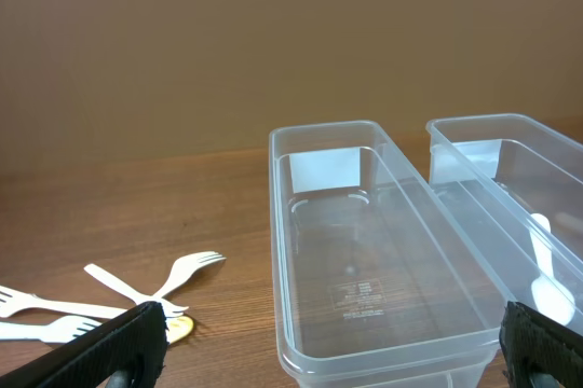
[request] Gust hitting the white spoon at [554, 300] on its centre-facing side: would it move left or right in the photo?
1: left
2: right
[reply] 2: right
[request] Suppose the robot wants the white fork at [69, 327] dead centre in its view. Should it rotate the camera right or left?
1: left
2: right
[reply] 1: left
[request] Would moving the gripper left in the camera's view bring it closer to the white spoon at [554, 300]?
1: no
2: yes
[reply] 1: no
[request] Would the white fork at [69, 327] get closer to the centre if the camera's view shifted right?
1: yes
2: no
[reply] 2: no
